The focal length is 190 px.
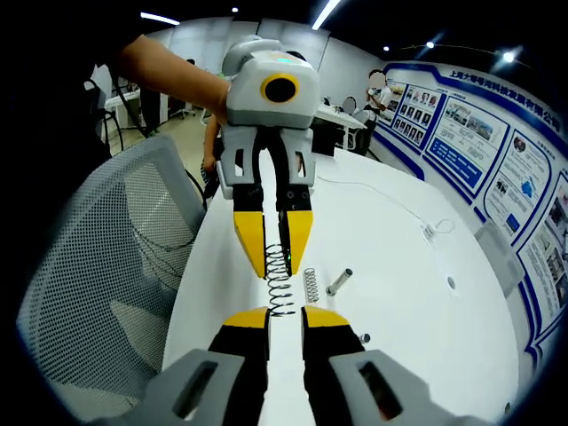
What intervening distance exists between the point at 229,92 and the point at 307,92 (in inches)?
2.45

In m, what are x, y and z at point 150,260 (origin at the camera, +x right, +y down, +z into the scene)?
(-0.209, 0.062, 0.225)

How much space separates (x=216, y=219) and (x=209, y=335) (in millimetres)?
201

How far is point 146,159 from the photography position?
200 millimetres

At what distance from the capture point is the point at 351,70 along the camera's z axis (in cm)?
330.1

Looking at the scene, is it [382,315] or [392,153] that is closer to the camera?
[382,315]

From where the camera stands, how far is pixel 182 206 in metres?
0.29

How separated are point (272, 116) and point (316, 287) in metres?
0.23

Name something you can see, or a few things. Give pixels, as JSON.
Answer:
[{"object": "grey mesh chair", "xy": [116, 257]}]

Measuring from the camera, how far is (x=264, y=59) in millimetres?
97

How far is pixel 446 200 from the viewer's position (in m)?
0.84

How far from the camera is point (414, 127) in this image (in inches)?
92.53

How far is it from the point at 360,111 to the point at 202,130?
2.48 metres

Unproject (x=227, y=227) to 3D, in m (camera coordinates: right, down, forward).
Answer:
(-0.103, 0.014, 0.311)

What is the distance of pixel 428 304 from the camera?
274 mm

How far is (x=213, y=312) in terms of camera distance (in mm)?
202

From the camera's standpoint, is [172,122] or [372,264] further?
[172,122]
